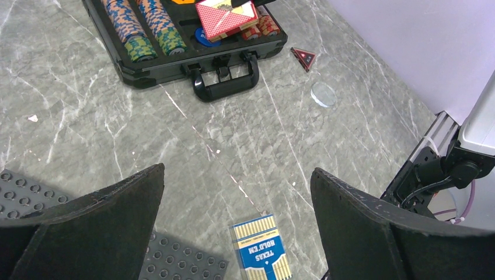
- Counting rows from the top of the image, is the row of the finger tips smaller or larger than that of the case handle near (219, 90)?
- Larger
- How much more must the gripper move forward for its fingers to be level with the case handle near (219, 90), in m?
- About 0.266 meters
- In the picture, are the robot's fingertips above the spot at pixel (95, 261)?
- Yes
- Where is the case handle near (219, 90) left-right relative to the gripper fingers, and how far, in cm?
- 4.5 centimeters to the left
